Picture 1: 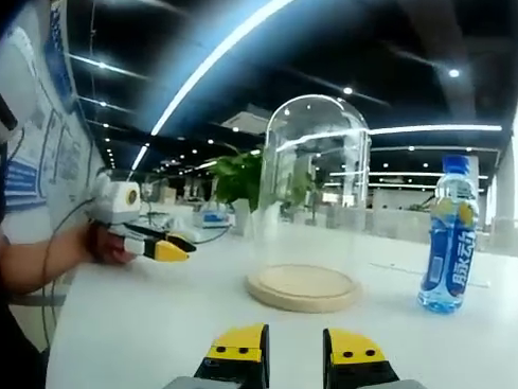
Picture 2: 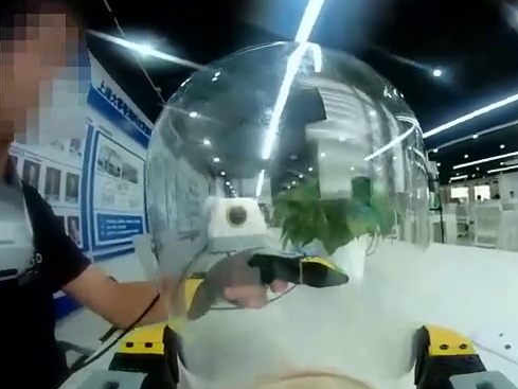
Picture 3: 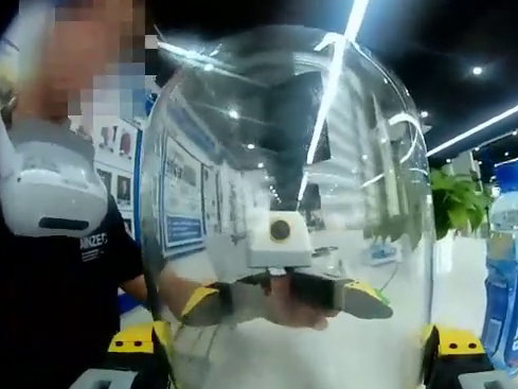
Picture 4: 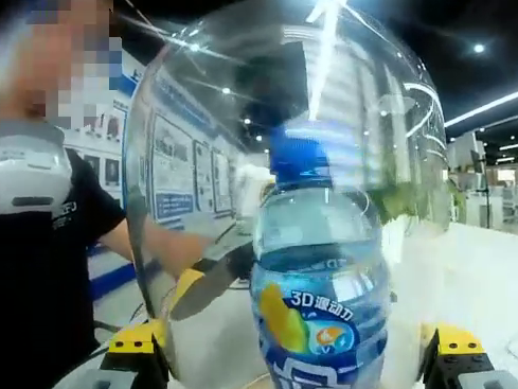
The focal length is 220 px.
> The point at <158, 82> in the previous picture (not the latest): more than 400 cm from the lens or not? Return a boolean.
false
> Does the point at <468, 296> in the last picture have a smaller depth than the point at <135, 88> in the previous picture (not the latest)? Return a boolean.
true
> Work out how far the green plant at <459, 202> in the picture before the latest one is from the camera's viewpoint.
approximately 38.0 cm
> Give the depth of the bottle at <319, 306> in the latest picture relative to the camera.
approximately 6.8 cm
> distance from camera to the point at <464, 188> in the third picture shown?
approximately 39.7 cm
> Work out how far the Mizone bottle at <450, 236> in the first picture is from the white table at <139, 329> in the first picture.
approximately 35.1 cm
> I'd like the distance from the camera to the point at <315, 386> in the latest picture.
approximately 7.0 cm
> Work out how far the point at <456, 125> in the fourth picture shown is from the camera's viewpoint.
approximately 306.3 cm
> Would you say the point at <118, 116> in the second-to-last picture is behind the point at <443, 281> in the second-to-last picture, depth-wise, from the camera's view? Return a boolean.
true
